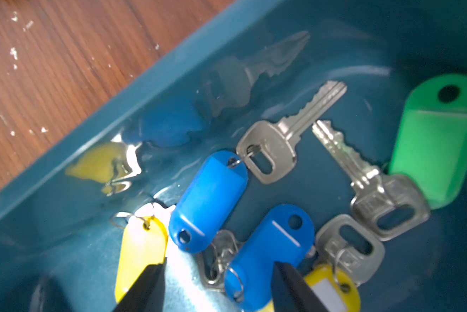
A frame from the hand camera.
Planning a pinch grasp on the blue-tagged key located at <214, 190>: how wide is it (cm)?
2.1
